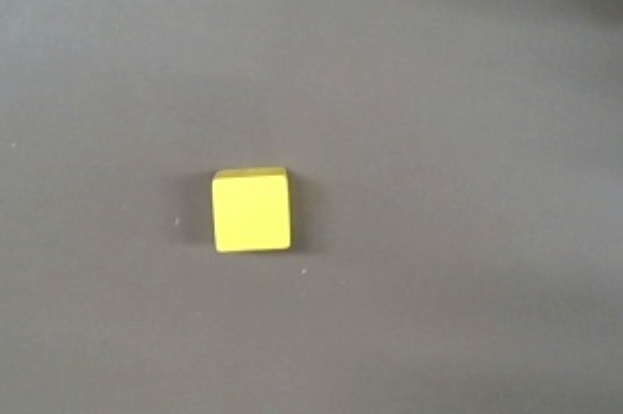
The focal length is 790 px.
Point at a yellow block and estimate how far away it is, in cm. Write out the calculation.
Position in the image: (250, 198)
Edges: (249, 170), (253, 250)
Apparent size = sqrt((253 - 249)^2 + (250 - 170)^2) = 80 px
True size: about 5.2 cm
Distance from the camera = focal length * true size / apparent size = 790 * 5.2 / 80 = 51.4 cm
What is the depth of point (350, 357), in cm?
57.5
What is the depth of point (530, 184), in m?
0.549
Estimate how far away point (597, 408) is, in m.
0.568
